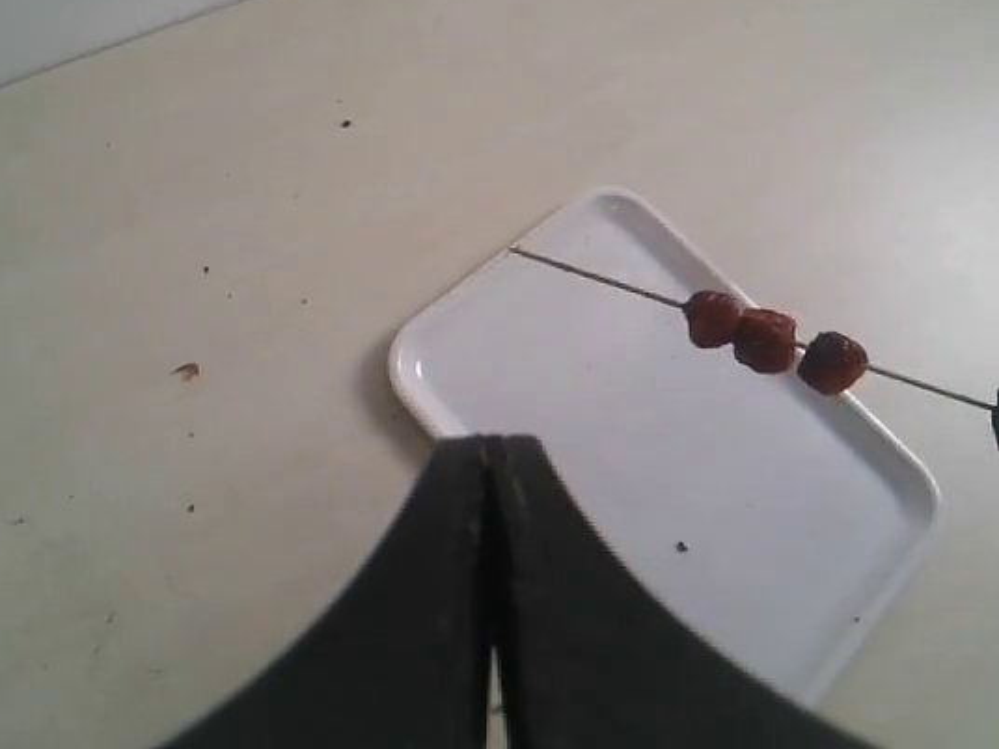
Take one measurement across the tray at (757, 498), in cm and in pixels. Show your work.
Real size ≈ 26.6 cm
Opposite edges: (462, 282), (888, 600)
Size in the image = √((888 − 462)² + (600 − 282)²) = 532 px
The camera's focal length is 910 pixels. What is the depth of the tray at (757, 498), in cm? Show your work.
Distance from the camera = focal length × real size / size in the image = 910 × 26.6 / 532 = 45.5 cm
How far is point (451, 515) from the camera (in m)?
0.09
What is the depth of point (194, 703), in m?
0.38
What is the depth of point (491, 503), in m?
0.10
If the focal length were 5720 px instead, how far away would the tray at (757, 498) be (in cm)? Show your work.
Distance from the camera = focal length × real size / size in the image = 5720 × 26.6 / 532 = 286.0 cm
